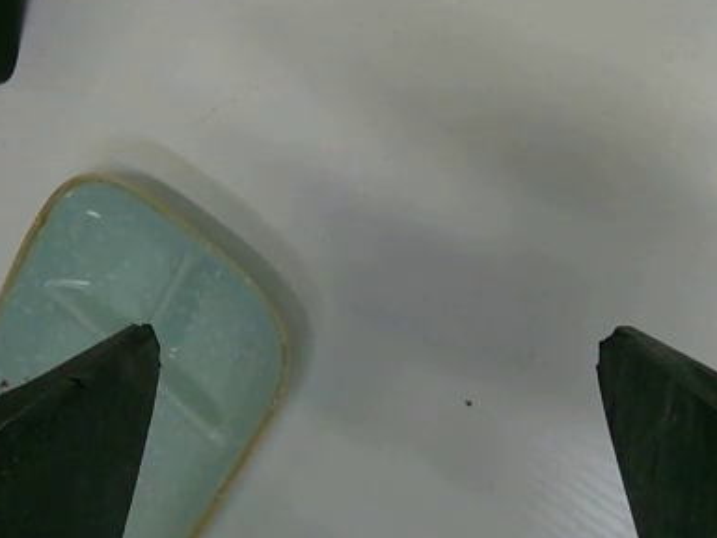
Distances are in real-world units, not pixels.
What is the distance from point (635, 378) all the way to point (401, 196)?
0.155 m

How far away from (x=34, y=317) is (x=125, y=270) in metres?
0.056

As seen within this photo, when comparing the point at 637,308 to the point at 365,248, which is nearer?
the point at 637,308

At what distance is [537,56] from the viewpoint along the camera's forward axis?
245 mm

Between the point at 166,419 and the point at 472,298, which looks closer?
the point at 472,298

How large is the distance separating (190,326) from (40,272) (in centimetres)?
7.9

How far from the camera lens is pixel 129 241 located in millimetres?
306

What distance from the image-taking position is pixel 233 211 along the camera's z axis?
0.995ft

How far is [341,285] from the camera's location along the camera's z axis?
0.286m

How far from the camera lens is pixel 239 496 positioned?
31.7cm

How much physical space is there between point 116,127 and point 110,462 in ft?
0.756

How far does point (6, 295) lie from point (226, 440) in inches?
4.83

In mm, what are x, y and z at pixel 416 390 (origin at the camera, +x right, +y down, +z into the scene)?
(22, 45, 277)

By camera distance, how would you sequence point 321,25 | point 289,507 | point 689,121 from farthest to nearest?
point 289,507 > point 321,25 > point 689,121

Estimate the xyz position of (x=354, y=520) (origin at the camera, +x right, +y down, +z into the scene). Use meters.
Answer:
(-0.001, 0.099, 0.294)

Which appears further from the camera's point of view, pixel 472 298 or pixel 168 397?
pixel 168 397

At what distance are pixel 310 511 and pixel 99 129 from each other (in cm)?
18.9

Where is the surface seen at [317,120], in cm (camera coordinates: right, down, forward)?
(-1.6, -5.8, 28.3)

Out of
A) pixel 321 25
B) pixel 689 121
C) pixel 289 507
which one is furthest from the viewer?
pixel 289 507

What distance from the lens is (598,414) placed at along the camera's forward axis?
249mm

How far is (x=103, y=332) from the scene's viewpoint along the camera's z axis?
0.324 meters

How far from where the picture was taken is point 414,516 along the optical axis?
282 millimetres

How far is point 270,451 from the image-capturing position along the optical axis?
1.007 feet
